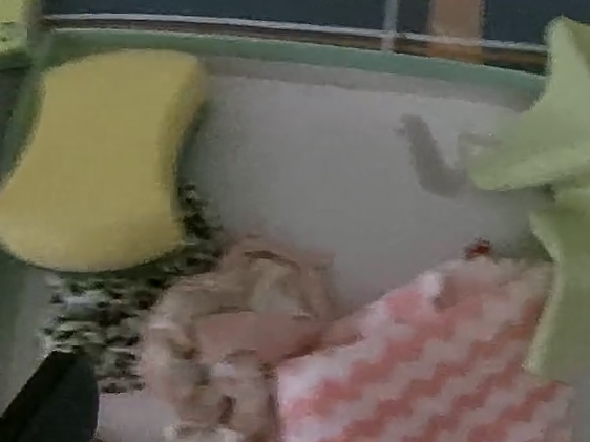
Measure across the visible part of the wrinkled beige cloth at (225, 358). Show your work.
Physical size ≈ 5.2 cm
Opposite edges: (144, 325), (272, 377)
Size in the image = √((272 − 144)² + (377 − 325)²) = 138 px
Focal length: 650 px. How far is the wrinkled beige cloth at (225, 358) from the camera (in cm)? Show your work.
Distance = focal length × physical size / size in the image = 650 × 5.2 / 138 = 24.5 cm
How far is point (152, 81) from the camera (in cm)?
25.7
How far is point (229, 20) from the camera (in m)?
0.315
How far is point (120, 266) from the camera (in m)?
0.226
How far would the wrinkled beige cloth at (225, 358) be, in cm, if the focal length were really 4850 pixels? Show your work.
Distance = focal length × physical size / size in the image = 4850 × 5.2 / 138 = 182.8 cm
